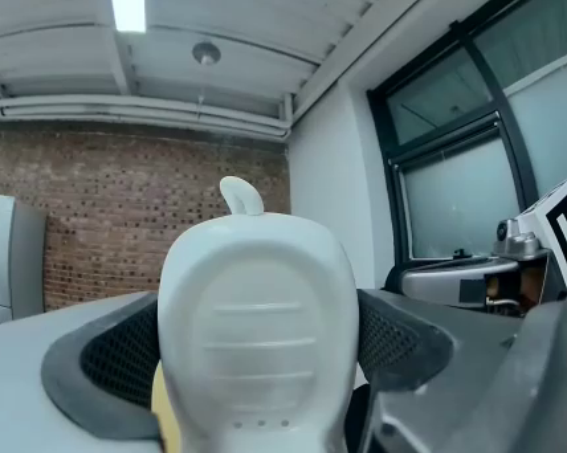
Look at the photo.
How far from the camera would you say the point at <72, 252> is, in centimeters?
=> about 123.3 centimeters
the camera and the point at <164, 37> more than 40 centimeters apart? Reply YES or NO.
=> YES
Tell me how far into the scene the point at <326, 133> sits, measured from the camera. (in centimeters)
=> about 170.6 centimeters
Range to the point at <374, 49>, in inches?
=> about 42.9 inches
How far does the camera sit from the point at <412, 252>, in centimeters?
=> about 138.8 centimeters
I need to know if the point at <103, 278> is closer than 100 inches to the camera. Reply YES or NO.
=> YES
